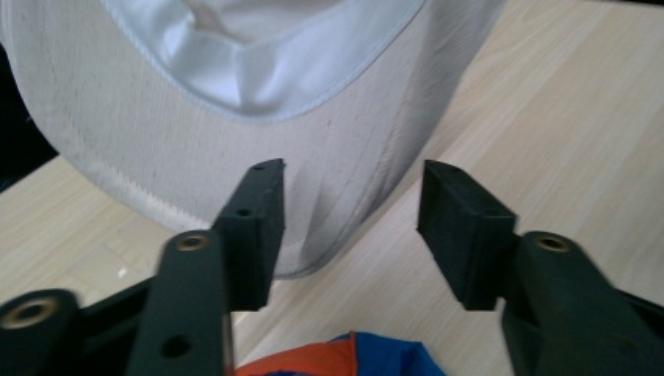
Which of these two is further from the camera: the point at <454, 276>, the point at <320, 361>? point at <320, 361>
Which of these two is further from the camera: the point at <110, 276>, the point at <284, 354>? point at <110, 276>
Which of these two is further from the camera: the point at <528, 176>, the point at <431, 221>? point at <528, 176>
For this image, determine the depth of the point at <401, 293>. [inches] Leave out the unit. 8.8
